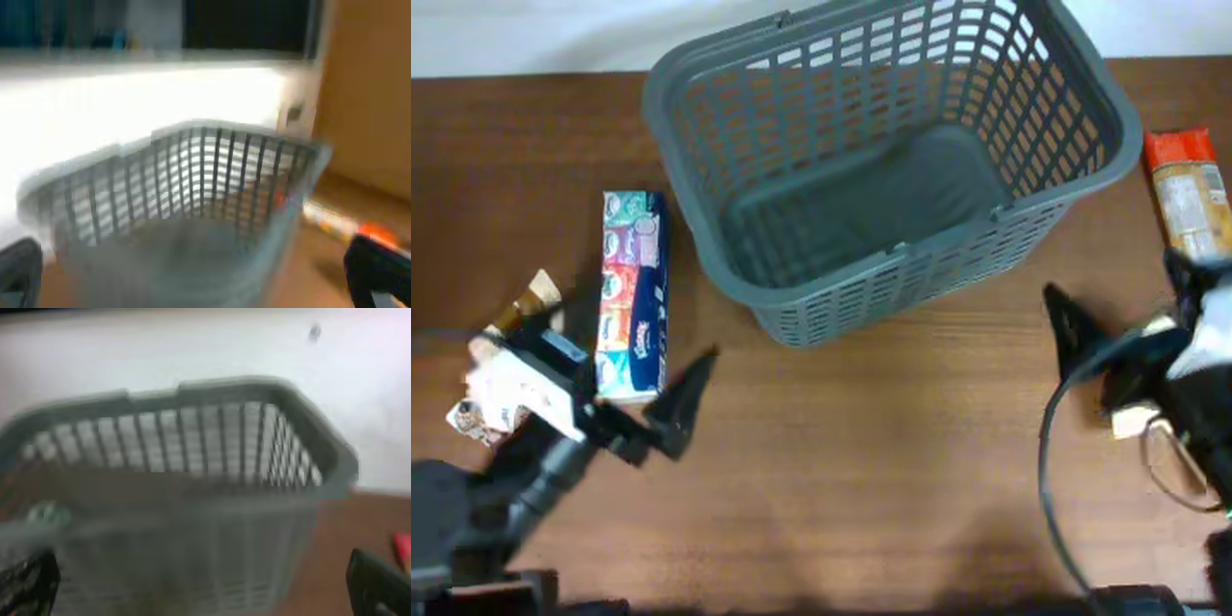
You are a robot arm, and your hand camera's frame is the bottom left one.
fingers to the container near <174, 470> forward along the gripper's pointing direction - 40.8 cm
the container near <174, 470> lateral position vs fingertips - left by 6.4 cm
